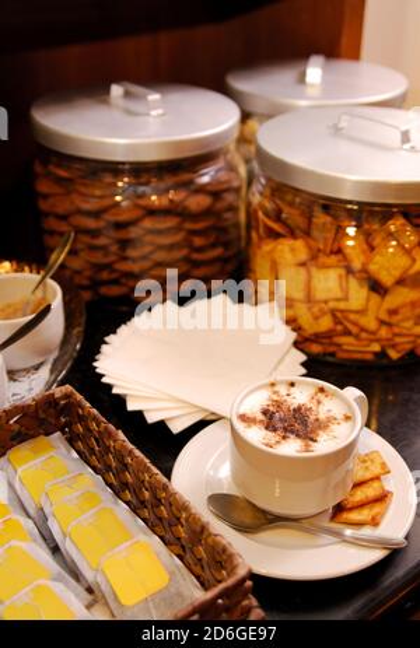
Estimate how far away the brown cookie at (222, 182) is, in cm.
86.6
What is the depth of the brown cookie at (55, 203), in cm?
84.8
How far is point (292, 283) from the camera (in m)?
0.79
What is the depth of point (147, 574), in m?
0.50
